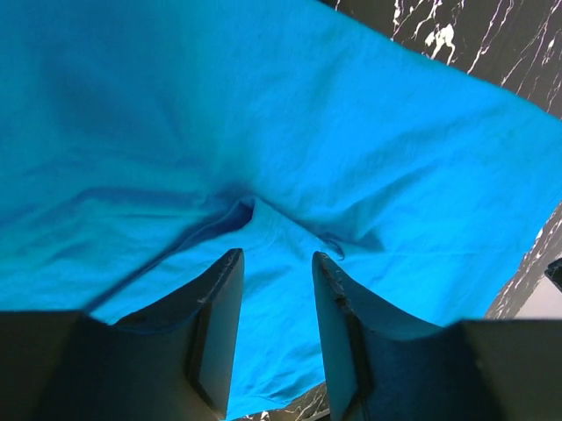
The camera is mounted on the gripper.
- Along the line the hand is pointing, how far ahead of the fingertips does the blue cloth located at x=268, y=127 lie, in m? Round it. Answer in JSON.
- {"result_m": 0.06}
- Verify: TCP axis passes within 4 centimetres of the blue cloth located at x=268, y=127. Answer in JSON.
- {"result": true}
